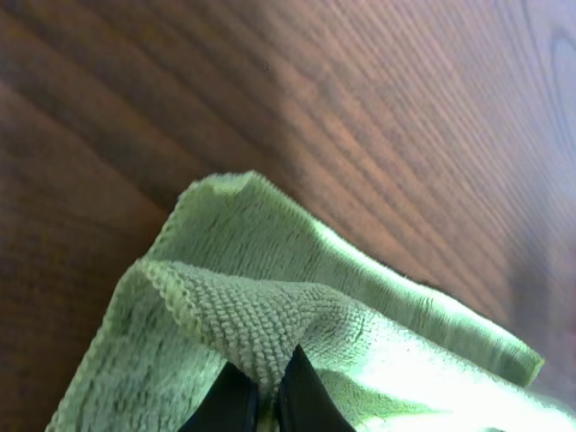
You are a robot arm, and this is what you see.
<question>Which one is closer to the lens, the surface at 321,78 or the surface at 131,294, in this image? Use a full sentence.</question>
<answer>When the surface at 321,78 and the surface at 131,294 are compared by distance to the camera, the closer is the surface at 131,294.</answer>
<question>What depth would a depth sensor at the camera report for the surface at 252,349? Use a full sentence.</question>
<answer>The camera is separated from the surface at 252,349 by 7.9 cm.</answer>
<question>Of the surface at 378,198 and the surface at 465,220, which lies nearer to the camera? Use a full sentence.</question>
<answer>In the depth comparison of the surface at 378,198 and the surface at 465,220, the closer one is the surface at 378,198.</answer>
<question>How far is the surface at 378,198 located from the surface at 252,349? Use a full sentence.</question>
<answer>The distance from the surface at 378,198 to the surface at 252,349 is 10.9 cm.</answer>
<question>Camera-to-surface at 527,257 range? Tell me briefly.</question>
<answer>The surface at 527,257 sits 31.1 cm from the camera.</answer>
<question>Distance of the surface at 511,375 from camera < 70 cm?</question>
<answer>yes</answer>
<question>How far is the surface at 465,220 to the surface at 511,375? Use a full sentence.</question>
<answer>The estimated distance from the surface at 511,375 to the surface at 465,220 is 13.7 cm.</answer>
